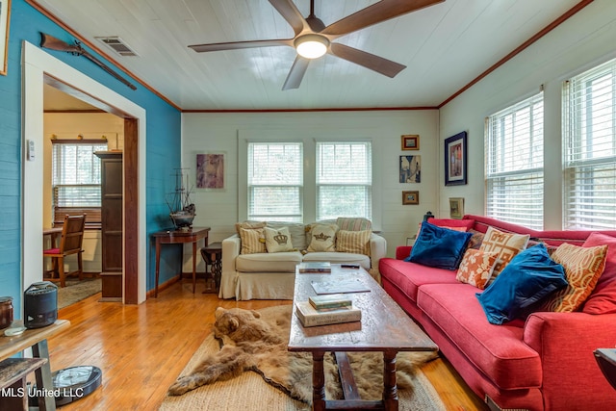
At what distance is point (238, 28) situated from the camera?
239cm

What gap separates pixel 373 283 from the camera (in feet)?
7.53

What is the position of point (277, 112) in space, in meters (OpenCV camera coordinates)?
(-0.46, -1.41, 4.54)

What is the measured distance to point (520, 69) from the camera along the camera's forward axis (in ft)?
9.03

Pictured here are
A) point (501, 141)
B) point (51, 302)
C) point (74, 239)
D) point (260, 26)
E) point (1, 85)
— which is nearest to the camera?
point (51, 302)

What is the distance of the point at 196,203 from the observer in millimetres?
4555

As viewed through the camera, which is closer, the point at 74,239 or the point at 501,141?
the point at 501,141

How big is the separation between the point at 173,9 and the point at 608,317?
10.3 feet

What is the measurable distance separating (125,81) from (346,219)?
3009 mm

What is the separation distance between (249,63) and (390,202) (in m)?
2.73

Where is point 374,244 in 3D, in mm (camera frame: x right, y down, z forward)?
(814, 480, 3656)

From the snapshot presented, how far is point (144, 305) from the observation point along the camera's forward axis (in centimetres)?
339

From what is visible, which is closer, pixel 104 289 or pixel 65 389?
pixel 65 389

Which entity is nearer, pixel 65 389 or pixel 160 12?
pixel 65 389

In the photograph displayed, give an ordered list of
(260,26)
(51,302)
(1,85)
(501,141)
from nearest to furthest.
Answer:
1. (51,302)
2. (1,85)
3. (260,26)
4. (501,141)

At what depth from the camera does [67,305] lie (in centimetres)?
338

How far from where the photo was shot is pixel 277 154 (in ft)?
14.9

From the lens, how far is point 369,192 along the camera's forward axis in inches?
177

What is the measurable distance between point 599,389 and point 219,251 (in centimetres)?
341

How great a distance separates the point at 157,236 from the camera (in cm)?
363

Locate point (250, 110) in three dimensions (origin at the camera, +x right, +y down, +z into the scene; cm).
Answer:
(-86, -144, 453)

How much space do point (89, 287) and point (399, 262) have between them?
4085 millimetres

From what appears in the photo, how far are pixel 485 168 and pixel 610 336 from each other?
7.47 feet
